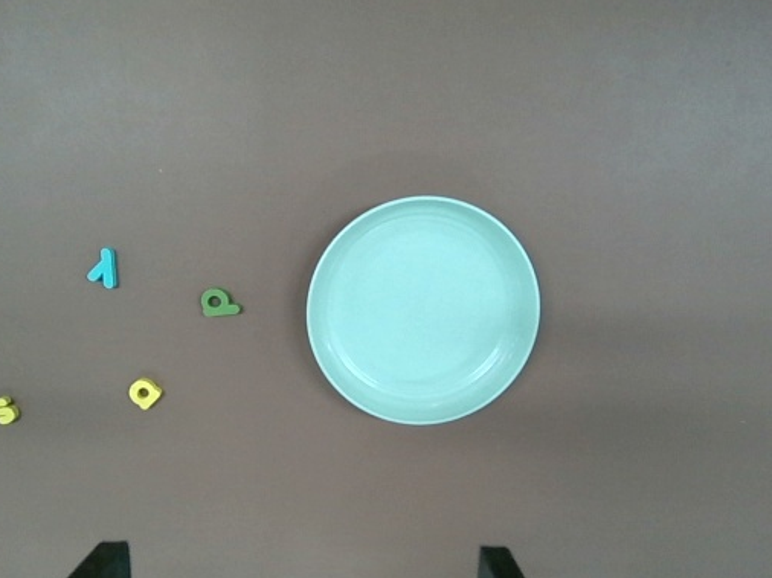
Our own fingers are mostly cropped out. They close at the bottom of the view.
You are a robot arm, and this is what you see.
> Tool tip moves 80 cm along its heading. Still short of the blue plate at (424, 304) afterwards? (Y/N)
N
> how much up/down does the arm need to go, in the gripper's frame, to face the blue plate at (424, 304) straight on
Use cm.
Up: 5.3 cm
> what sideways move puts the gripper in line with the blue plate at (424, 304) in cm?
Right: 8.1 cm
